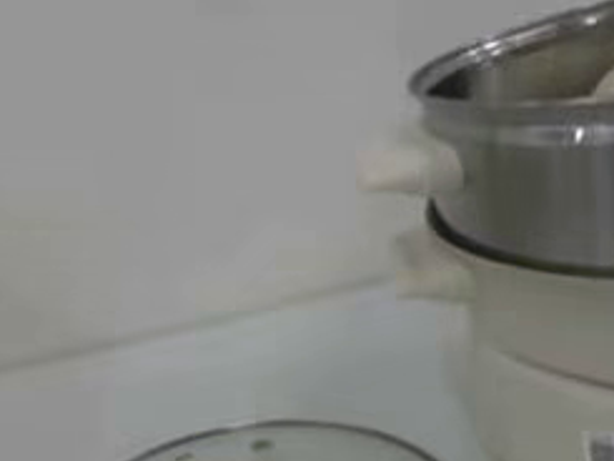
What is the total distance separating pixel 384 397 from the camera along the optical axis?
582 millimetres

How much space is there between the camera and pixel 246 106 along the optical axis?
715mm

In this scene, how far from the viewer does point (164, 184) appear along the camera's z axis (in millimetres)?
728

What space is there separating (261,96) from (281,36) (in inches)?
2.03

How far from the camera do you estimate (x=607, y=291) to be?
355 millimetres

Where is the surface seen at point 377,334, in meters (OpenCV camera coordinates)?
(0.054, 0.085, 0.674)

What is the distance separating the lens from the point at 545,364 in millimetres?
404

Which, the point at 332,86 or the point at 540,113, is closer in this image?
the point at 540,113

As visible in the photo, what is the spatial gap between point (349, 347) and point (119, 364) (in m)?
0.211

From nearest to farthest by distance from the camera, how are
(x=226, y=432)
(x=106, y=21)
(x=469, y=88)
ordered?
1. (x=469, y=88)
2. (x=226, y=432)
3. (x=106, y=21)

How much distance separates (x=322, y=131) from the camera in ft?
2.387

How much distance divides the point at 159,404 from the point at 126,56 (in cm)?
29.1

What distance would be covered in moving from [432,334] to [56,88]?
0.373 metres

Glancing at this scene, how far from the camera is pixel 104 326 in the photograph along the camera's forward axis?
0.763m

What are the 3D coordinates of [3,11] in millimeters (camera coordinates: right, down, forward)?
(-253, -182, 673)

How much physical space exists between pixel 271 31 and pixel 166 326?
283 millimetres

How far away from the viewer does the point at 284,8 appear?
0.694 metres

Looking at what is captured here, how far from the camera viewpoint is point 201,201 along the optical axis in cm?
73.6

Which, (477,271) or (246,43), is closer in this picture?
(477,271)

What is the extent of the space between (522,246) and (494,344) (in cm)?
7.2

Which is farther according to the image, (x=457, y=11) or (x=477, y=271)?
(x=457, y=11)

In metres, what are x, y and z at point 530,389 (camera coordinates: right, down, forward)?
(0.108, 0.079, 0.416)

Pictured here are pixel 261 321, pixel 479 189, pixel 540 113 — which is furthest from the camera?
pixel 261 321
